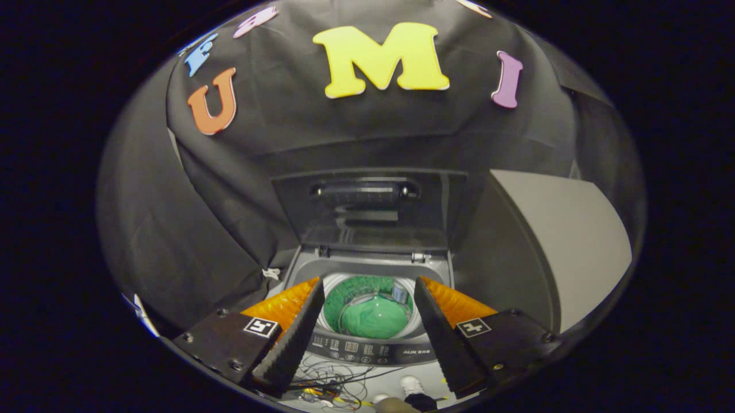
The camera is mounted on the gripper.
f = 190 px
Operator: What's the camera's distance to pixel (357,144)? Give it in millimeters. Tell me briefly.
Robot: Looks like 548 millimetres.
Operator: Say whether pixel (281,304) is located less than 70 millimetres from the camera that shot this.
Robot: no
Operator: What's the depth to the dark cloth wall @ (218,218)? Give it in millimeters. Tell me briefly.
Robot: The depth is 693 millimetres.
Operator: Of pixel (240,178) and pixel (521,226), is the latter farther from the camera?
Robot: no
